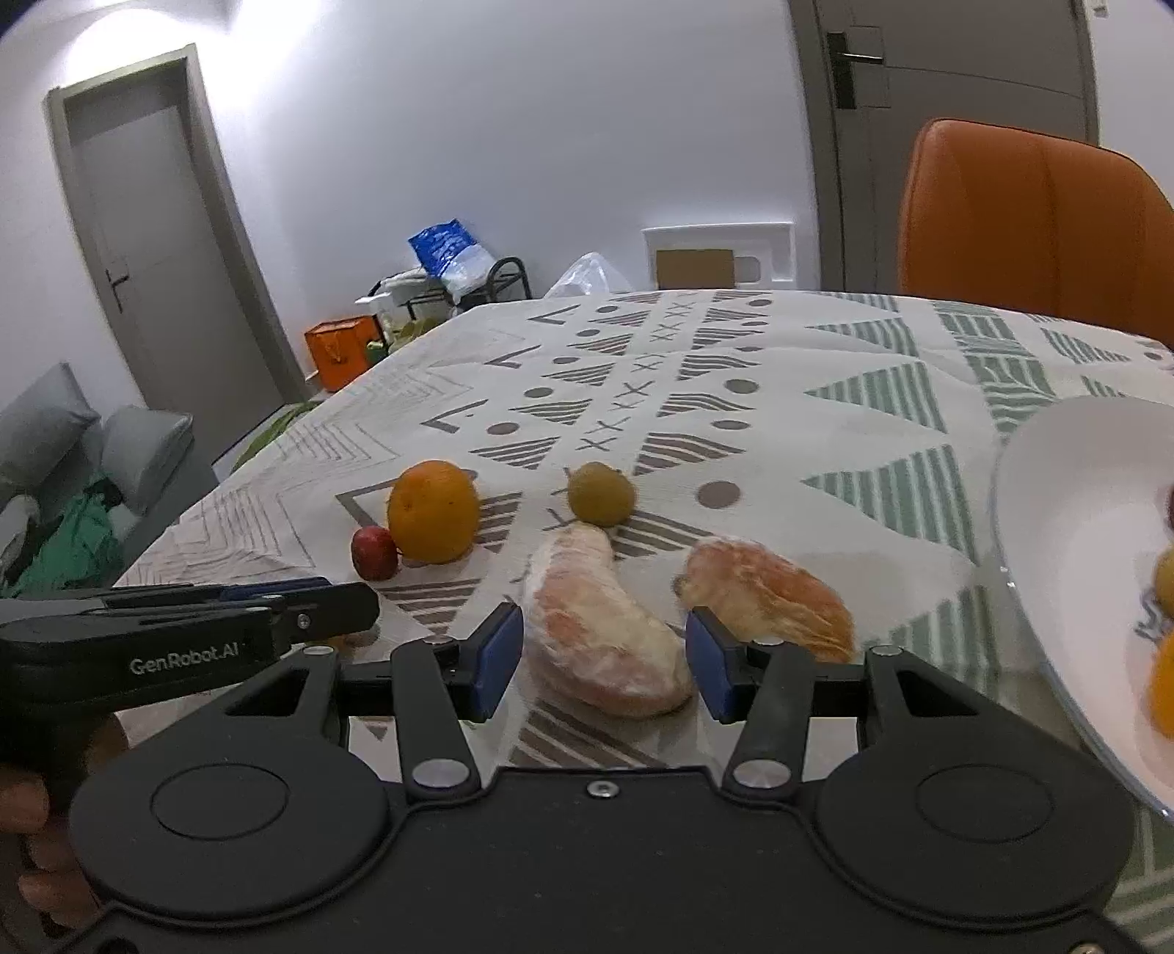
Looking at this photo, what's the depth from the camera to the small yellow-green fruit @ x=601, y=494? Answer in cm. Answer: 21.8 cm
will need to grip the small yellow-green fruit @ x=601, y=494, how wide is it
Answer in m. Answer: 0.028 m
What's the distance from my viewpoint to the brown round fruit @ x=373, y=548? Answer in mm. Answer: 221 mm
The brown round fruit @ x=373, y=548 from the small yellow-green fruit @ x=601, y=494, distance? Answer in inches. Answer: 4.0 in
